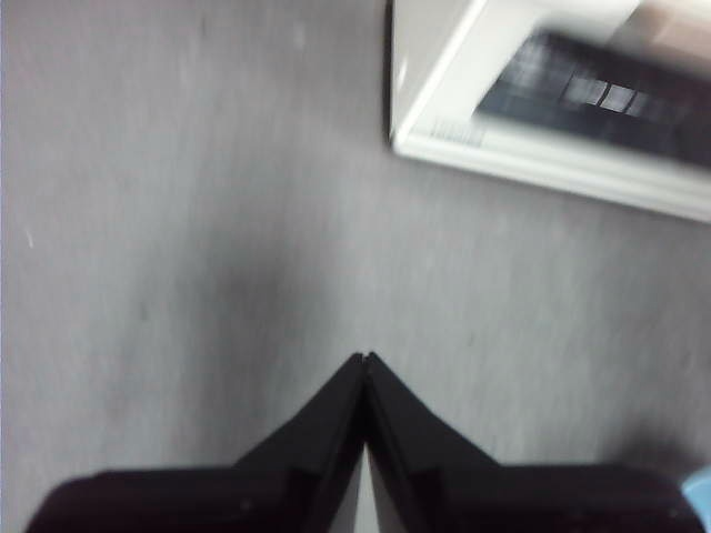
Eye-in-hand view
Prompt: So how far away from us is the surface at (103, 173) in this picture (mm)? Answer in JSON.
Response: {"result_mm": 327}

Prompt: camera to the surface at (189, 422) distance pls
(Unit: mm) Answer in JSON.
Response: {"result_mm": 284}

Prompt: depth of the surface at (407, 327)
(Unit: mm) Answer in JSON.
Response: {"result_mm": 347}

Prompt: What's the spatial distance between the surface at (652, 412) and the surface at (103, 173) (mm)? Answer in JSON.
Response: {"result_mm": 422}

